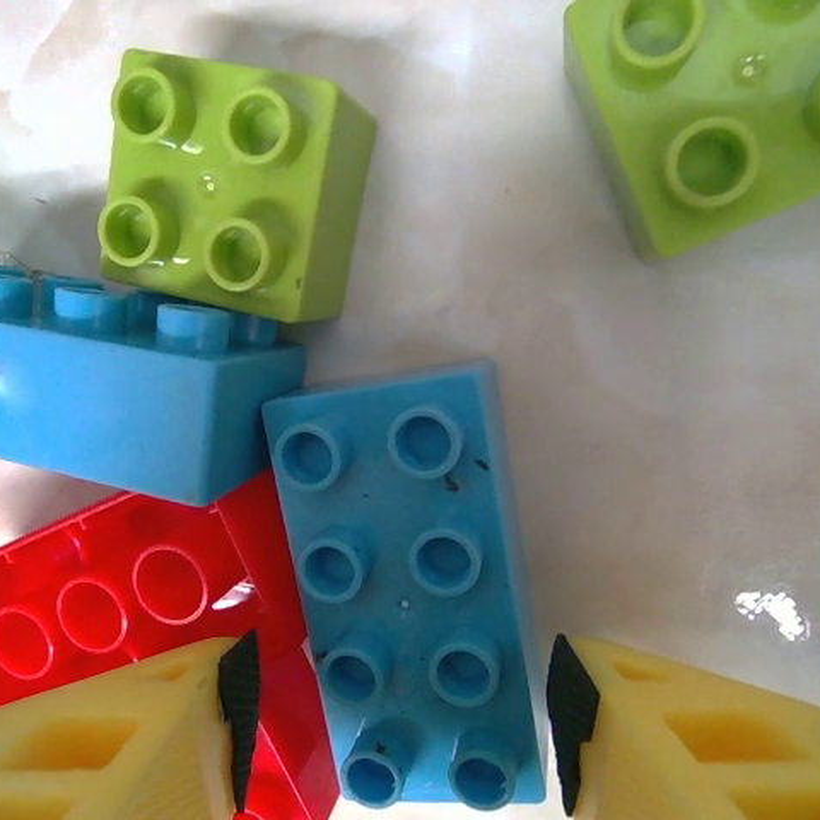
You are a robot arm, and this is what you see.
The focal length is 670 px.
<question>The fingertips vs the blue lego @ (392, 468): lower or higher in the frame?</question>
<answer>lower</answer>
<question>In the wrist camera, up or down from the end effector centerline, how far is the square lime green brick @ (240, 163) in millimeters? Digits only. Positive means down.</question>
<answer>-64</answer>
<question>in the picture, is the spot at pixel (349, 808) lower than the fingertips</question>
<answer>yes</answer>
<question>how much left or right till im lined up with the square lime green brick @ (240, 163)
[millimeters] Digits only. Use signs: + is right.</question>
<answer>-22</answer>
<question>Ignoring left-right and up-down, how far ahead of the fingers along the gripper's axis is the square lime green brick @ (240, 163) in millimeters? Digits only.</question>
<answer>27</answer>
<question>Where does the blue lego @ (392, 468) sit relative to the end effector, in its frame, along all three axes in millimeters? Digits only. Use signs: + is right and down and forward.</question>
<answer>-1, -27, 10</answer>
